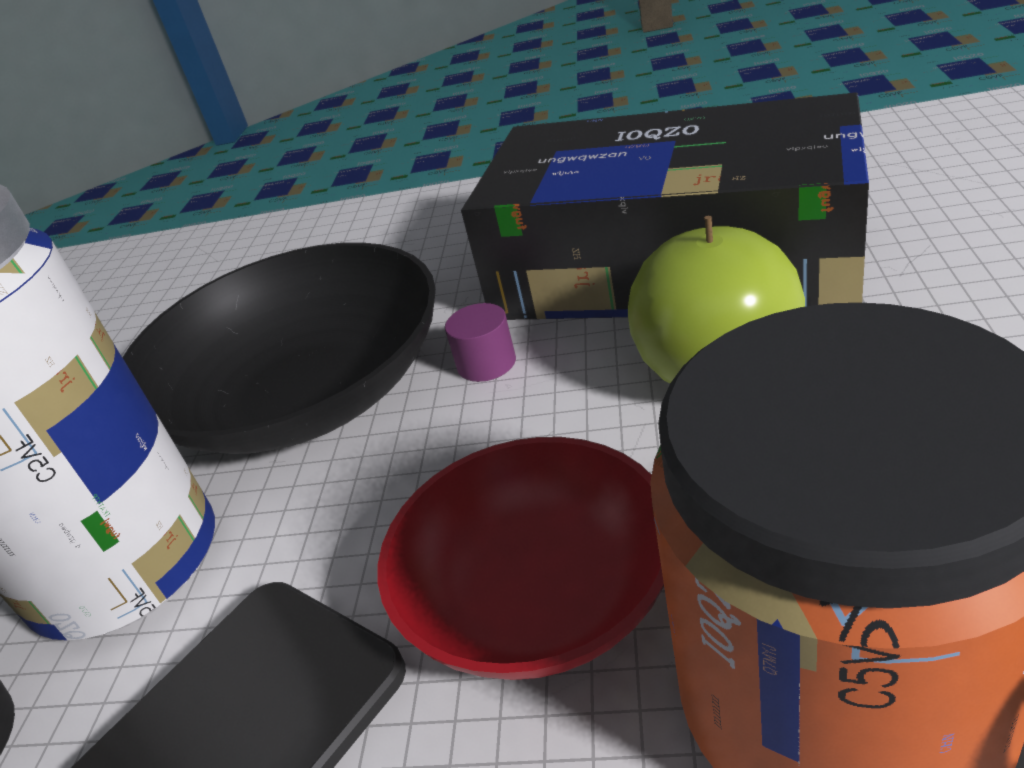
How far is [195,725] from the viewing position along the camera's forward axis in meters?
0.261

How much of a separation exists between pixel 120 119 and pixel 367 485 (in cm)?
311.9

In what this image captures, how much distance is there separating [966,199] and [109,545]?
41.9 centimetres

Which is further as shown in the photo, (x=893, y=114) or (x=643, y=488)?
(x=893, y=114)

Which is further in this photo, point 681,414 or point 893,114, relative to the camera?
point 893,114

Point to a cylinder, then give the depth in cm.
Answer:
(480, 342), 37.2 cm

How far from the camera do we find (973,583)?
0.479ft

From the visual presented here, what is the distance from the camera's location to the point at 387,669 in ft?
0.863

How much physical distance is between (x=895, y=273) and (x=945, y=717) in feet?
0.874

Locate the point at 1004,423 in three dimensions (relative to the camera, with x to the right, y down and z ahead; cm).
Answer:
(9.4, 0.8, 16.1)

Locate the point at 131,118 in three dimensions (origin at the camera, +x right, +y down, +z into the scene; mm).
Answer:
(-1362, -950, 3006)

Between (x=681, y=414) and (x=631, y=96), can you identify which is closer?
(x=681, y=414)

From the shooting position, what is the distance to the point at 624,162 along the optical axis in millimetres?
390

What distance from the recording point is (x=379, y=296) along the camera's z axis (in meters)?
0.431

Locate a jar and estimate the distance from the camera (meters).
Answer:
(847,540), 0.147 meters

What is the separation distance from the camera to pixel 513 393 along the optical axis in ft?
1.227

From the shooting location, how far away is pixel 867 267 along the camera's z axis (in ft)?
1.295

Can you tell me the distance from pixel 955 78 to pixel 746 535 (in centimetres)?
256.5

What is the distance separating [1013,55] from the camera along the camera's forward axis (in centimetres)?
231.8
